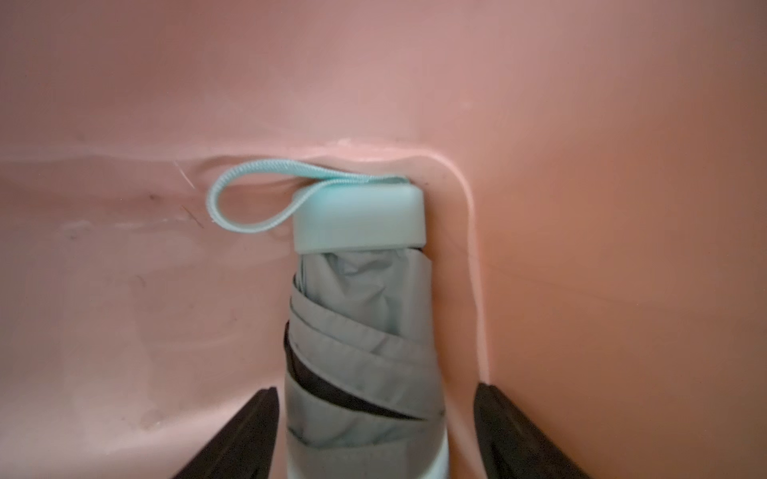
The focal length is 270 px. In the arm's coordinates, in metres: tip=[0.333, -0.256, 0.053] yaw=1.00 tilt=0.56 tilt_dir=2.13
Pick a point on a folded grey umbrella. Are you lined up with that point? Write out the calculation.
Folded grey umbrella: at (364, 332)
Where the gripper would land: (376, 397)
Gap right in the picture: about -0.005 m
Gap up in the picture: about 0.022 m
Picture right, in the arm's axes = (cos(yaw), sin(yaw)) = (cos(1.00), sin(1.00)) = (0.540, 0.841)
Picture up, in the arm's axes = (-sin(yaw), cos(yaw)) = (-0.841, 0.540)
Move = gap right * picture right + gap up * picture up = -0.005 * (0.540, 0.841) + 0.022 * (-0.841, 0.540) = (-0.021, 0.008) m
New position = tip + move = (0.333, -0.256) + (-0.021, 0.008) = (0.312, -0.248) m
Distance to move = sqrt((-0.021)^2 + 0.008^2) = 0.022 m
Lined up (within 0.02 m)? 0.022 >= 0.02, so no
